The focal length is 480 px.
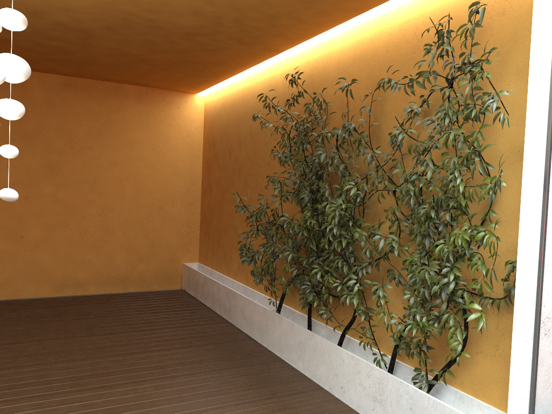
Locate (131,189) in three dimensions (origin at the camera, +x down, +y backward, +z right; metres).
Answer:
(-0.25, -6.94, -2.09)

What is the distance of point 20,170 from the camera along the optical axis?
6261mm

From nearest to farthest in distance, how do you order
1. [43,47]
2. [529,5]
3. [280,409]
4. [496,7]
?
[529,5] → [496,7] → [280,409] → [43,47]

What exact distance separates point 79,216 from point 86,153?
880 millimetres

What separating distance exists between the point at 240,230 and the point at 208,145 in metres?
1.73

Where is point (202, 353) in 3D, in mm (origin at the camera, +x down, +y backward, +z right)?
(1393, -4549, -700)

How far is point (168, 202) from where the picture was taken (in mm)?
7201

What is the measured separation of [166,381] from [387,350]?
1.77m

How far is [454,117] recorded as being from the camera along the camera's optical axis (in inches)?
106

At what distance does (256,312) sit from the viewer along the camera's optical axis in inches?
197

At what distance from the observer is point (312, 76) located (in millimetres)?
4593

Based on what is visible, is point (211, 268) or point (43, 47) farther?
point (211, 268)

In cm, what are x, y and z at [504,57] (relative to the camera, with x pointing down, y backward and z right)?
(-86, -275, 132)

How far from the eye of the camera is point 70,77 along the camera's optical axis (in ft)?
21.2

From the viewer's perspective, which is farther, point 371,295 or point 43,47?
point 43,47

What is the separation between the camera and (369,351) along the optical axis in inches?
147

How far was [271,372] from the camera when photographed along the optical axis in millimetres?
4145

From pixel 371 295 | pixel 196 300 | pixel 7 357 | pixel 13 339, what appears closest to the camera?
pixel 371 295

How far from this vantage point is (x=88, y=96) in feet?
21.6

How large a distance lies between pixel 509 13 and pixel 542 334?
1.78m

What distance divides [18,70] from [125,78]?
15.1 ft

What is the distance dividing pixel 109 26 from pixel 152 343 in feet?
9.95

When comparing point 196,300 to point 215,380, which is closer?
point 215,380
